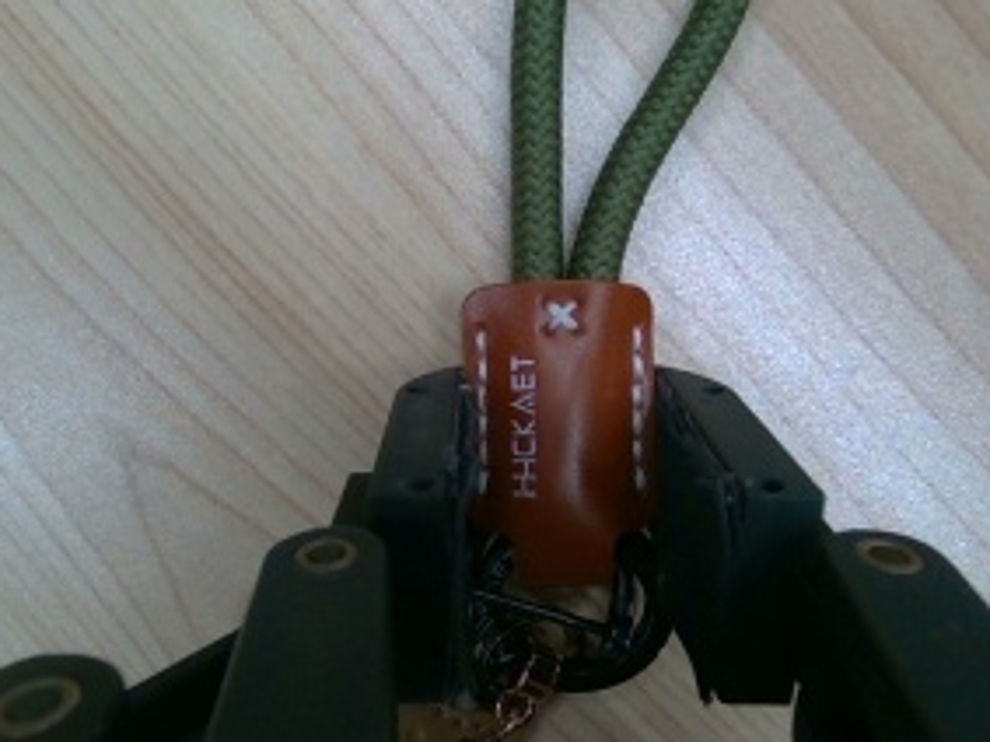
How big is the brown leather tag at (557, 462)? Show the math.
Real span ≈ 3.4 cm
Edges: (557, 281), (557, 586)
Span in pixels = 586 − 281 = 305 px
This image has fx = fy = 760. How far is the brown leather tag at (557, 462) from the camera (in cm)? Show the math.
Distance = focal length × real span / span in pixels = 760 × 3.4 / 305 = 8.5 cm
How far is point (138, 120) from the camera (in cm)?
11.1
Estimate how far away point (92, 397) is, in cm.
11.3
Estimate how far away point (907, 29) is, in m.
0.108
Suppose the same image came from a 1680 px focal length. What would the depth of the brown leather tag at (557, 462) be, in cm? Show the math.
Distance = focal length × real span / span in pixels = 1680 × 3.4 / 305 = 18.7 cm
